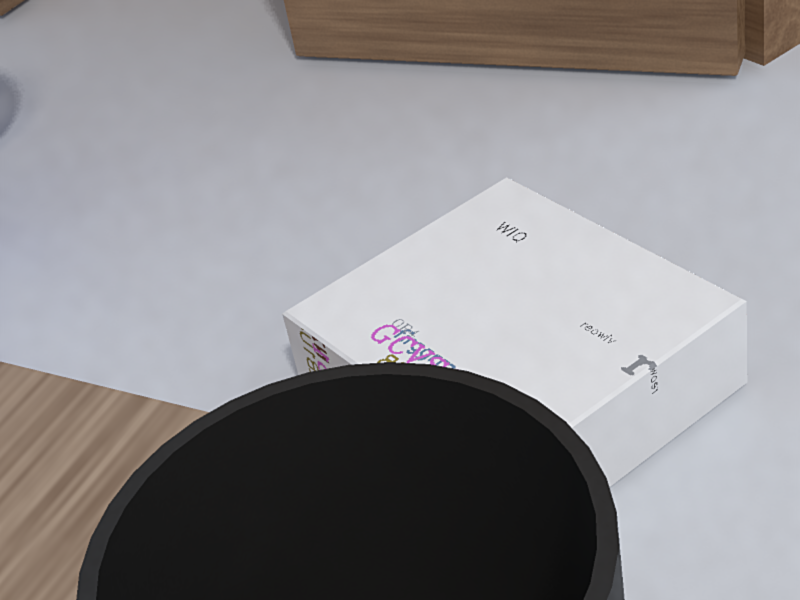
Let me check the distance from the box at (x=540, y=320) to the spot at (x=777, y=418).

0.061 m.

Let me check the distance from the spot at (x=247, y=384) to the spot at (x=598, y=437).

0.106 m.

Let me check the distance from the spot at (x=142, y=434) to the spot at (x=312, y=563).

0.122 m.

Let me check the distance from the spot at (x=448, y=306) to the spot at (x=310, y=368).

0.040 m.

